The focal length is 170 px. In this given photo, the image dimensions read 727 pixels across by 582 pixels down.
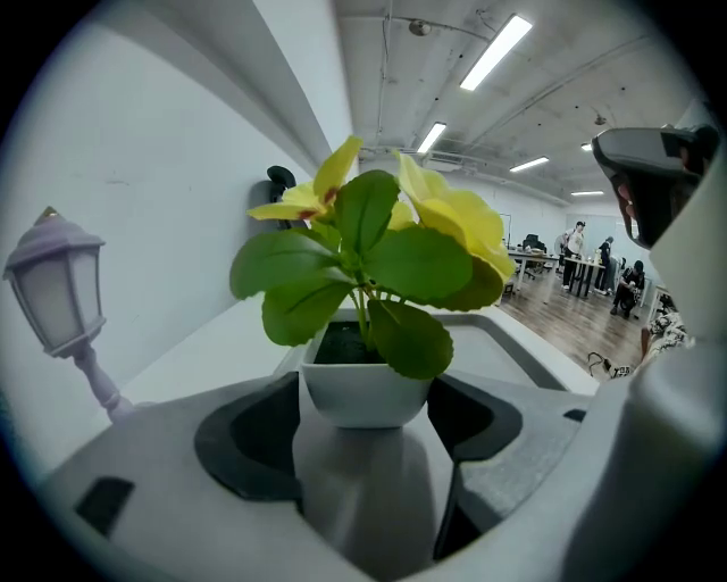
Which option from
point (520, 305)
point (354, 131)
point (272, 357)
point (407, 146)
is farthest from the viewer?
point (407, 146)

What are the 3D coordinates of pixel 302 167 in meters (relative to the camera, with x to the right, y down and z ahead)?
(-0.390, -0.767, 0.912)

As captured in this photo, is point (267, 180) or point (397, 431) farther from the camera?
point (267, 180)

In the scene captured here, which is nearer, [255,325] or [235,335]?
[235,335]

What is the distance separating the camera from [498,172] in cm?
384.6

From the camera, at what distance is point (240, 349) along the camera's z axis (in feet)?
0.656

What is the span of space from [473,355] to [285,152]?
104.7 centimetres

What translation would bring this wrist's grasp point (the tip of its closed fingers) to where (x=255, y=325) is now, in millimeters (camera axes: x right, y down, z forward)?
(-197, 9, 154)

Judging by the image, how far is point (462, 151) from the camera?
11.716 feet

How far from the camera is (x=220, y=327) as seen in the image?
0.834 feet

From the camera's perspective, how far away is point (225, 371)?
0.159 meters

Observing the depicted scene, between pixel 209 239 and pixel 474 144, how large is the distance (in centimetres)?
552.9

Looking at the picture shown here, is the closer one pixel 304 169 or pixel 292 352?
pixel 292 352

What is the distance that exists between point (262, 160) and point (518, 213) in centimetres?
696.0

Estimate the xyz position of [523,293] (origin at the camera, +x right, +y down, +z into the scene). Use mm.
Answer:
(2940, 76, 2535)

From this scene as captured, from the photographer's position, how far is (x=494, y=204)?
14.219 feet

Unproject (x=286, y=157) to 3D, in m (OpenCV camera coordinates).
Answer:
(-0.393, -0.667, 0.696)

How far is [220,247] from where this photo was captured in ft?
1.266

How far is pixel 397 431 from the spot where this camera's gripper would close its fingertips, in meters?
0.053

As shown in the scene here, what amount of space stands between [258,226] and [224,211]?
0.178 meters

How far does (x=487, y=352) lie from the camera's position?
0.177 meters

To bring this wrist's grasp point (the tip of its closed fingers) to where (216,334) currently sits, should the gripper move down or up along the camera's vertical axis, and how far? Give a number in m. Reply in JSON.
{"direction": "down", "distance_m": 0.023}

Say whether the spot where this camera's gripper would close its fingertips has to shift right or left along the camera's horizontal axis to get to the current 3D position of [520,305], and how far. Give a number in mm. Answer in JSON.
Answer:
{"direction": "right", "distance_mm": 2399}

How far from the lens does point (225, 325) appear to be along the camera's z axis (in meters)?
0.261

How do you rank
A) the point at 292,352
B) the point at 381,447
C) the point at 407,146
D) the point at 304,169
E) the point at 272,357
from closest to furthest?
1. the point at 381,447
2. the point at 292,352
3. the point at 272,357
4. the point at 304,169
5. the point at 407,146

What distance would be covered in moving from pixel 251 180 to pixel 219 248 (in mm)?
287

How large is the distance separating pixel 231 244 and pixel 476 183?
6317mm
